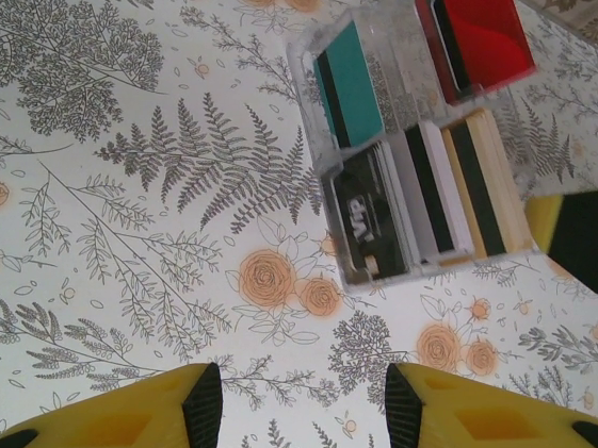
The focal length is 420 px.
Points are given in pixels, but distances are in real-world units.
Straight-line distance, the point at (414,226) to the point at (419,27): 0.143 m.
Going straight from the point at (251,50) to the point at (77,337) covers 0.237 m.
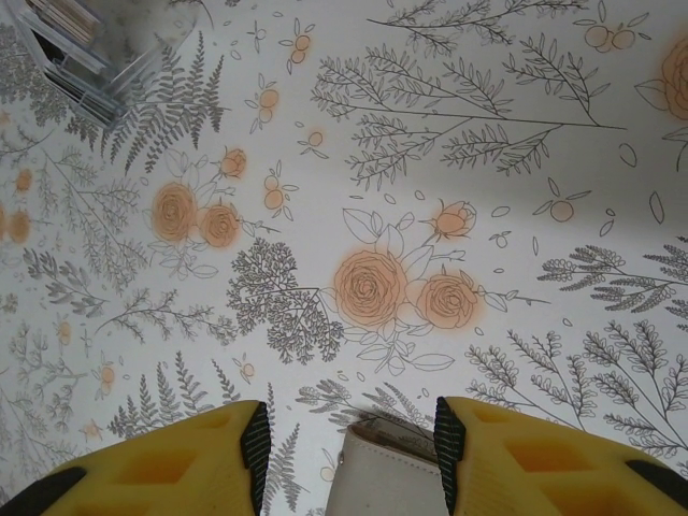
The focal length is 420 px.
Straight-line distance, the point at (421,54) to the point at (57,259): 0.310 m.
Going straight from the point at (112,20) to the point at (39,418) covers 0.315 m.
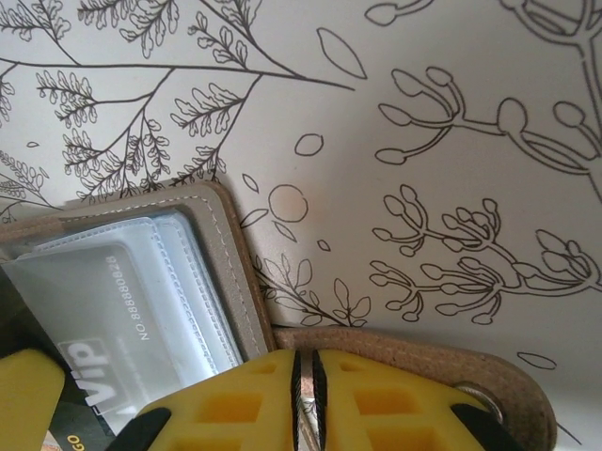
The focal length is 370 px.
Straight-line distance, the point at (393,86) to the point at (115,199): 0.076 m.
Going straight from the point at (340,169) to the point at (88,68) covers 0.063 m.
